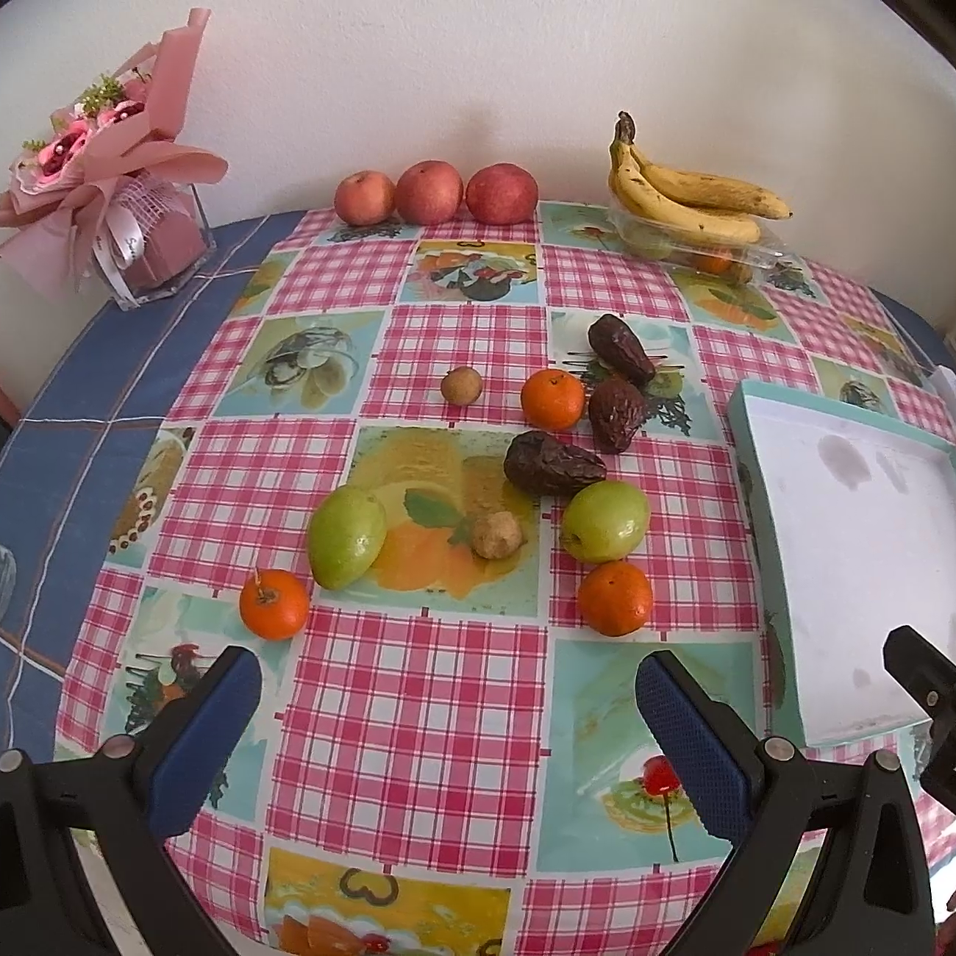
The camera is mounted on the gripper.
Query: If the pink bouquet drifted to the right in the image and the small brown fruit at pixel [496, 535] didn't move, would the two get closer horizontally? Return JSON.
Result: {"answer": "yes"}
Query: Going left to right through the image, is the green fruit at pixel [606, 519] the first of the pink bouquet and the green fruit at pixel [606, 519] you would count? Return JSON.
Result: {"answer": "no"}
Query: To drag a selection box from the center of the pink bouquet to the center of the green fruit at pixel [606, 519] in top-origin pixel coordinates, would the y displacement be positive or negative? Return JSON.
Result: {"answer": "positive"}
